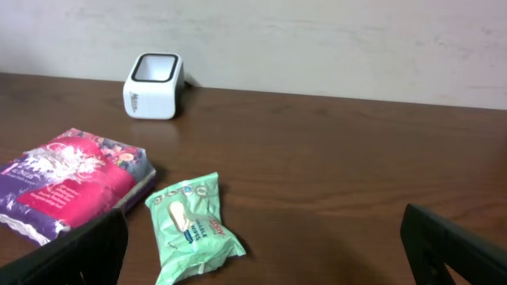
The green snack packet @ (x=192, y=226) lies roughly 17 cm from the fingertips.
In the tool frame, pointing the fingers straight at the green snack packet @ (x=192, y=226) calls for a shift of 6 cm left and 11 cm down.
